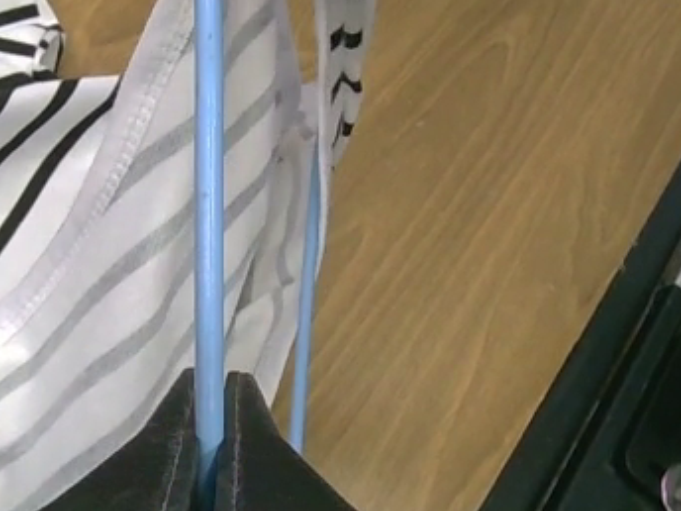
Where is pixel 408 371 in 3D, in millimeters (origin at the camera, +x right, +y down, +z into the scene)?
(29, 50, 338)

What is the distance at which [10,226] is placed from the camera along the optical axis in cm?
26.7

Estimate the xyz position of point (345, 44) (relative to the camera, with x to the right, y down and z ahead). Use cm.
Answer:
(0.1, -5.8, 21.9)

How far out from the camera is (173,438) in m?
0.10

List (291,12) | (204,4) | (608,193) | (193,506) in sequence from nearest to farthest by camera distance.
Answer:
(193,506)
(204,4)
(291,12)
(608,193)

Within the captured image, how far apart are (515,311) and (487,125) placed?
100 mm

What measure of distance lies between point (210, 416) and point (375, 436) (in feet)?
0.71

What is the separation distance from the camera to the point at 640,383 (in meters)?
0.38

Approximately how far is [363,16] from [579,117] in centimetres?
24.7

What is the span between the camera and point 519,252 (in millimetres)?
388

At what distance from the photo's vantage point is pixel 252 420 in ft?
0.37

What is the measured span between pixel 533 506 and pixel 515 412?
4.1 centimetres

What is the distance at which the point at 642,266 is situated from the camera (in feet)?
1.37

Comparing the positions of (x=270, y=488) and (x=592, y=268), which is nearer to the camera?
(x=270, y=488)

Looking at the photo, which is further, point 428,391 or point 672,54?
point 672,54

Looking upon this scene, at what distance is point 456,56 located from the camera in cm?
42.0

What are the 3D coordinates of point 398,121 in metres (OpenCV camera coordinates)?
(0.027, -0.065, 0.388)

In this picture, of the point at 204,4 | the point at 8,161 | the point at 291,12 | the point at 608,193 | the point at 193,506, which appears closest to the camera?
the point at 193,506

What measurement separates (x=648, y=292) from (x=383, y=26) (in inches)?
7.55

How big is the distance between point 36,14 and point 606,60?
315 mm

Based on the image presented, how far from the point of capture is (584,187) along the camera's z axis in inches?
16.56

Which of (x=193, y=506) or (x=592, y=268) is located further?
(x=592, y=268)

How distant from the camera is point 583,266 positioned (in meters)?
0.40
